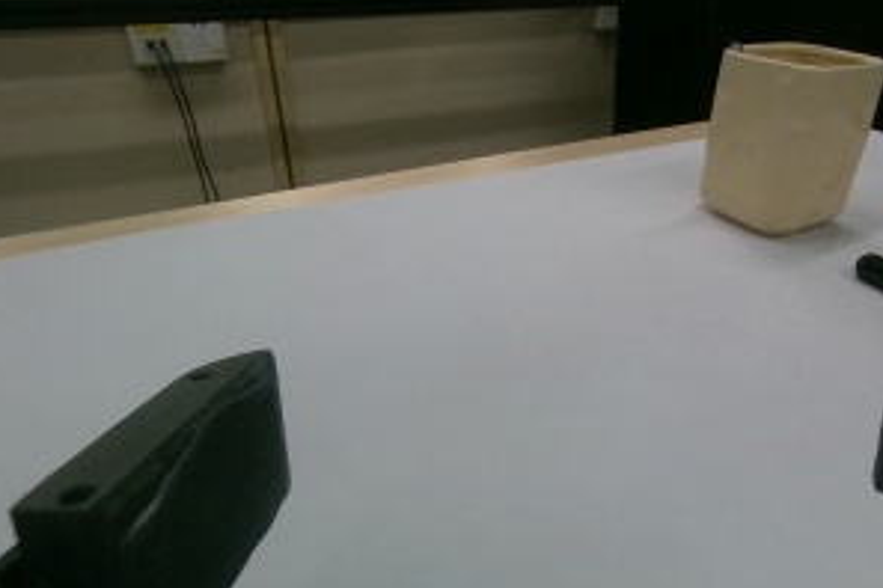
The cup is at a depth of 38.8 centimetres.
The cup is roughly 10.0 centimetres across.
